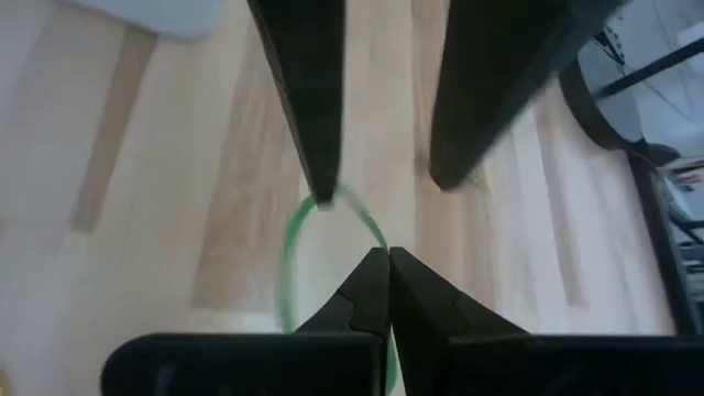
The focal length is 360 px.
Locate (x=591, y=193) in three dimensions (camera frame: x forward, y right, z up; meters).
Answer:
(0.413, 0.276, 0.009)

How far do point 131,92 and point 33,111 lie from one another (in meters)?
0.04

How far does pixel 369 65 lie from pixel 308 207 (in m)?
0.13

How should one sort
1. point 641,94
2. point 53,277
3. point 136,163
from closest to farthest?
point 53,277 → point 136,163 → point 641,94

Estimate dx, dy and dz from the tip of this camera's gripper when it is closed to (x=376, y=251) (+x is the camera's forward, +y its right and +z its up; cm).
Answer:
(-0.6, -0.4, 0.4)

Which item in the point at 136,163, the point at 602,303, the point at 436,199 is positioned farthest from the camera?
the point at 602,303

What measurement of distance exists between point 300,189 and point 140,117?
0.294 feet

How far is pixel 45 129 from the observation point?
0.15 meters

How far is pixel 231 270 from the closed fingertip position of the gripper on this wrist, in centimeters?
9.9

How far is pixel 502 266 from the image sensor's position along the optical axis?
0.939ft

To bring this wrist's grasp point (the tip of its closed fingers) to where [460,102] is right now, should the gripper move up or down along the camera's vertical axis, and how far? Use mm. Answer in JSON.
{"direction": "up", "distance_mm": 43}

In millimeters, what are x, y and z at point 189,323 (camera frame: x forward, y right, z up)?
(160, -73, -55)

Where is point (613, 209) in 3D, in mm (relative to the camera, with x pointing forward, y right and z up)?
(429, 314, -11)

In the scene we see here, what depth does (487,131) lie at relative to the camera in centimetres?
8.5

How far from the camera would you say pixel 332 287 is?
20.2 cm

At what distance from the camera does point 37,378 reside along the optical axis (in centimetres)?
12.9

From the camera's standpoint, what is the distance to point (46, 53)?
163mm

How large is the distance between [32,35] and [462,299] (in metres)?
0.21

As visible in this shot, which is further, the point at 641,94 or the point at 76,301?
the point at 641,94

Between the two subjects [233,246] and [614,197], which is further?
[614,197]

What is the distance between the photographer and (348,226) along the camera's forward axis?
0.22 meters

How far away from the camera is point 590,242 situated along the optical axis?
0.37 meters

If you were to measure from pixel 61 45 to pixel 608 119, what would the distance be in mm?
531

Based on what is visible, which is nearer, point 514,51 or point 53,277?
point 514,51

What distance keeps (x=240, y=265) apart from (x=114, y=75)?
0.11 m

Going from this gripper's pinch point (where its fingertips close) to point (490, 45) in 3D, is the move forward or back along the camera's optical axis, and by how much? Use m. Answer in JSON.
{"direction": "back", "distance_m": 0.028}

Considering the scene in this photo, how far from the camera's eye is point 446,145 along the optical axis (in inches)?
3.79
